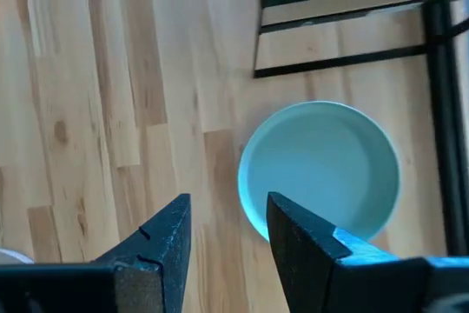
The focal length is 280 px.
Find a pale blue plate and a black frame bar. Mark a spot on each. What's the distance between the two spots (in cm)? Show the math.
Pale blue plate: at (319, 157), depth ≈ 35.3 cm
Black frame bar: at (440, 30), depth ≈ 31.5 cm
Gap across the image ≈ 18.8 cm
Depth gap = 35.3 - 31.5 = 3.8 cm
Total distance = √(gap across the image² + depth gap²) = √(18.8² + 3.8²) = 19.2 cm
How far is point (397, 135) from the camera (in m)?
0.341
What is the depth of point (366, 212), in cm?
34.5
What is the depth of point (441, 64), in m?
0.321
